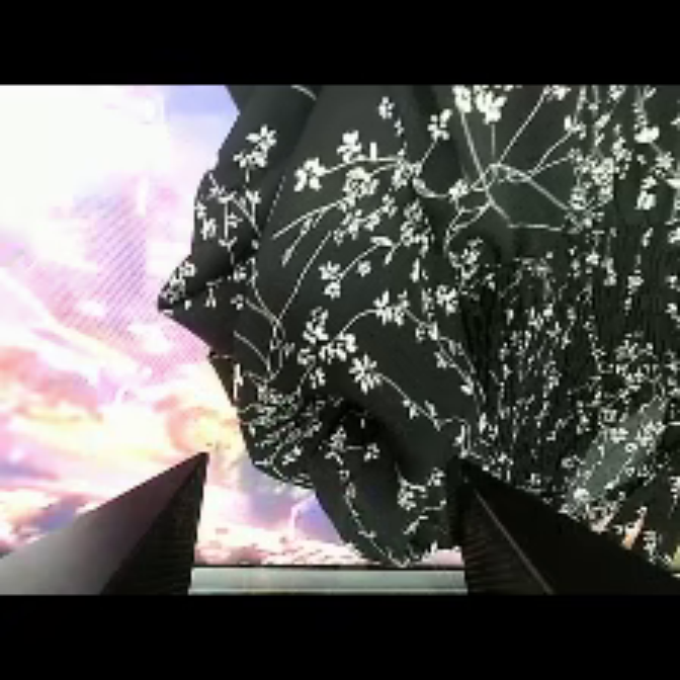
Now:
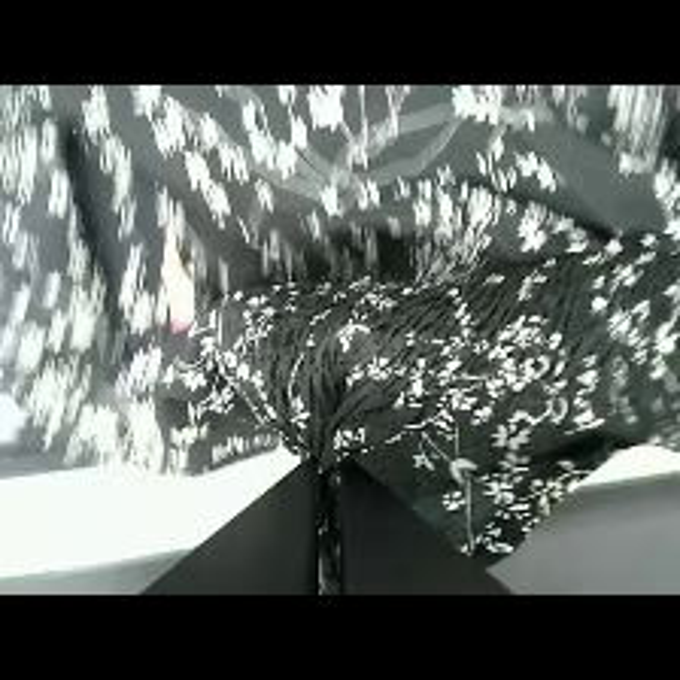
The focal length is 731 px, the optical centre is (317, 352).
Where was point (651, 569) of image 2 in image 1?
out of view
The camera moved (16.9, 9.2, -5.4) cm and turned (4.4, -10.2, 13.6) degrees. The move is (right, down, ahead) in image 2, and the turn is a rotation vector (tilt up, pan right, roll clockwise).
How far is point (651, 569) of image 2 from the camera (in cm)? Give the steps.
Same point in image 1: out of view, so can't triangulate
Estimated depth ≈ 43.9 cm
